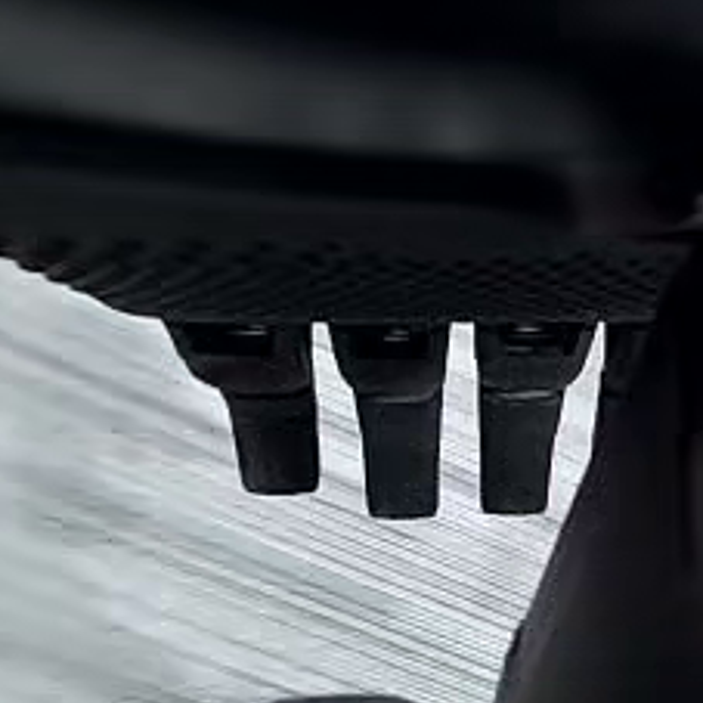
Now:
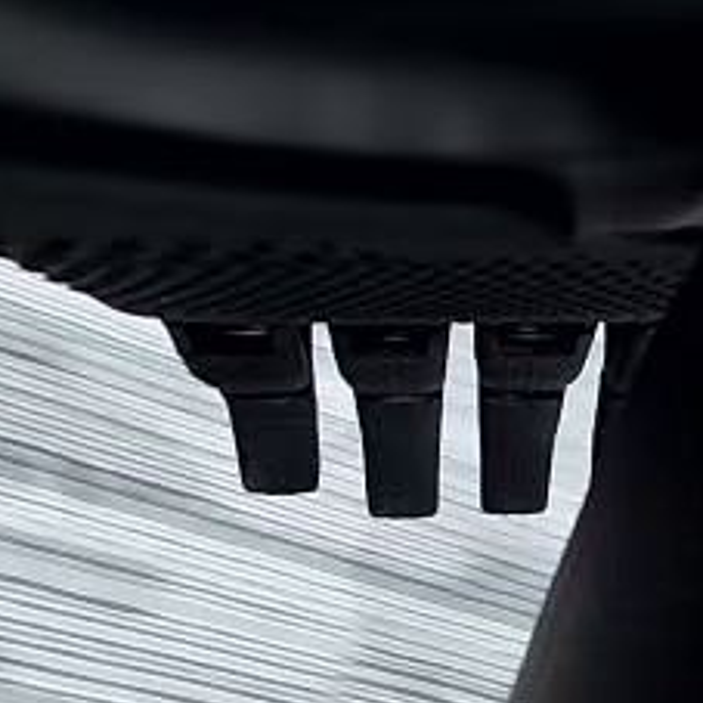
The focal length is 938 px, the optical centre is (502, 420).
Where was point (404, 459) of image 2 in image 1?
on the gripper
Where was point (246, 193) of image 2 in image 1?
on the gripper
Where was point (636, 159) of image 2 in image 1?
on the gripper
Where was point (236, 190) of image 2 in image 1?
on the gripper
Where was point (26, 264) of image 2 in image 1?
on the gripper
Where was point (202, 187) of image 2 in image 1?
on the gripper
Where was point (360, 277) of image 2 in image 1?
on the gripper
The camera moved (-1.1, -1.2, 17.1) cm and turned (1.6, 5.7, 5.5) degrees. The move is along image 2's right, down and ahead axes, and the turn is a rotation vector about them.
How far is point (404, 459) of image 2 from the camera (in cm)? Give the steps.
In image 1: it moves with the camera, so can't triangulate
Depth by eye ≈ 15.6 cm
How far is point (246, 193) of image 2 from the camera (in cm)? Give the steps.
In image 1: it moves with the camera, so can't triangulate
Depth by eye ≈ 6.4 cm
